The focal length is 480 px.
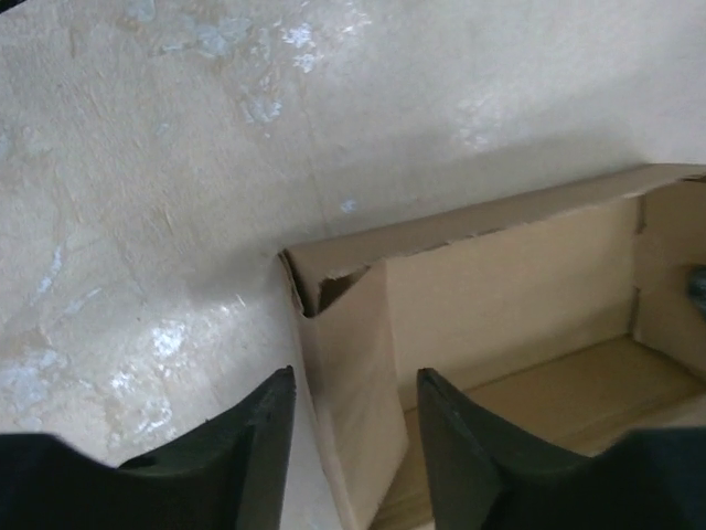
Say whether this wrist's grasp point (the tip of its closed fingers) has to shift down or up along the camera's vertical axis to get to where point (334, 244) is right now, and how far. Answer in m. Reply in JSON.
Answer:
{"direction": "up", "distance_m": 0.035}

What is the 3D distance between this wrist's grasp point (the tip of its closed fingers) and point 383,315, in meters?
0.049

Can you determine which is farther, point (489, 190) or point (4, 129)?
point (489, 190)

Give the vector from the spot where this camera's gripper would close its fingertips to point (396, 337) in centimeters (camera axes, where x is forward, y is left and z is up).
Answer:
(5.9, -1.8, -0.3)

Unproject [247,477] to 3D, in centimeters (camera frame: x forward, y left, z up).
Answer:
(6.8, 1.5, -3.0)

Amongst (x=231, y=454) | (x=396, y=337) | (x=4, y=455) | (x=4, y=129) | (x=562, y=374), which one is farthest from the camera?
(x=562, y=374)

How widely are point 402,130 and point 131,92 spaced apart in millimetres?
89

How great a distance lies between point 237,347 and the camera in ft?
0.601

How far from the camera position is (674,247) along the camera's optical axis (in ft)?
0.702

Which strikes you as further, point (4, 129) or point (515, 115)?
point (515, 115)

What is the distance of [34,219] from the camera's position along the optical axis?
0.145m

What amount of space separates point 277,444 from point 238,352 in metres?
0.098

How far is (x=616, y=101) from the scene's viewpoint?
20.2cm

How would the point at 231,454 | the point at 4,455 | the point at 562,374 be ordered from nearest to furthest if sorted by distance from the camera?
the point at 4,455, the point at 231,454, the point at 562,374

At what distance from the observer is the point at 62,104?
0.449 ft

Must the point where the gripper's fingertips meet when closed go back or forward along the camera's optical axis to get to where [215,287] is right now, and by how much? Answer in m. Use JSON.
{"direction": "forward", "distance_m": 0.024}

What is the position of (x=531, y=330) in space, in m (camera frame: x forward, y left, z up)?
(0.233, -0.087, -0.032)

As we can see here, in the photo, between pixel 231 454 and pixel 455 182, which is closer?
pixel 231 454

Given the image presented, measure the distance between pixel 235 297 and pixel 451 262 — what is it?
9.0 cm

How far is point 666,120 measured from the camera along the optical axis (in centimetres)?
21.6

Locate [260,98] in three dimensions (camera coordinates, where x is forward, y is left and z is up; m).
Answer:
(0.154, 0.029, 0.053)

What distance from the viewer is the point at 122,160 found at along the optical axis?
147mm

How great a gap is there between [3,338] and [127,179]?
0.065 m

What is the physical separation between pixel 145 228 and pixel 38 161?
0.112ft

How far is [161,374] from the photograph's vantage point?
0.177 m

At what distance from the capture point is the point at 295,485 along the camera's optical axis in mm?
218

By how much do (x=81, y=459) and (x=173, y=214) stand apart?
0.133m
